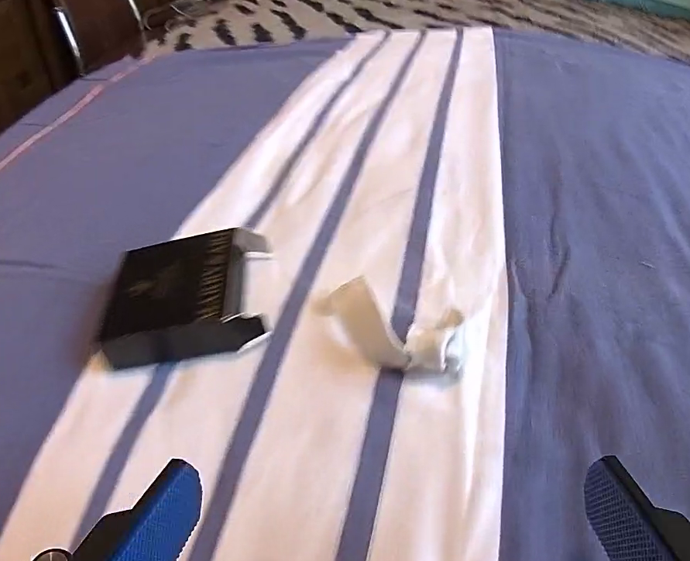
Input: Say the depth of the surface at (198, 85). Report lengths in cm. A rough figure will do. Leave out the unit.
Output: 56
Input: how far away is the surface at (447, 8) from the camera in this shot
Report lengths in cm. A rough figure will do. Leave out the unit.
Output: 83
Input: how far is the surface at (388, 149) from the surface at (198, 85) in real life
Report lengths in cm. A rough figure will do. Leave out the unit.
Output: 34
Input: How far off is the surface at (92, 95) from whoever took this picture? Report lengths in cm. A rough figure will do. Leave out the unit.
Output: 64
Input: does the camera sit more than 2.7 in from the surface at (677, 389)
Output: Yes
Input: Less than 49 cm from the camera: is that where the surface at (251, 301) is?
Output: Yes
